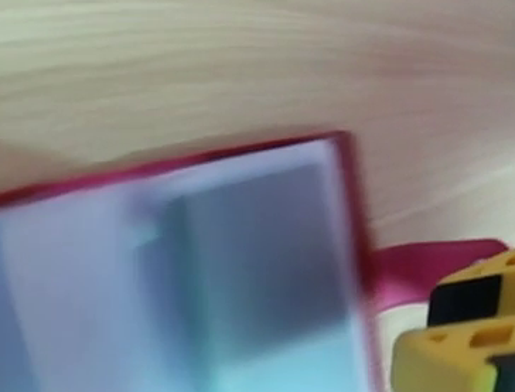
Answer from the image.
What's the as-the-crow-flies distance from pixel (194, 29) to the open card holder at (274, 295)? Roughly 7.5 centimeters
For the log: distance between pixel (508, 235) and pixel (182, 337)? Roughly 18.3 centimeters
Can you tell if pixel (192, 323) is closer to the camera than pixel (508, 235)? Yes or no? Yes
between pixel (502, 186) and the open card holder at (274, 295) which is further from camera Pixel (502, 186)
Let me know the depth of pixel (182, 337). Roughly 14.0 centimeters
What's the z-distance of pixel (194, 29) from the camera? Roughly 15.7 centimeters
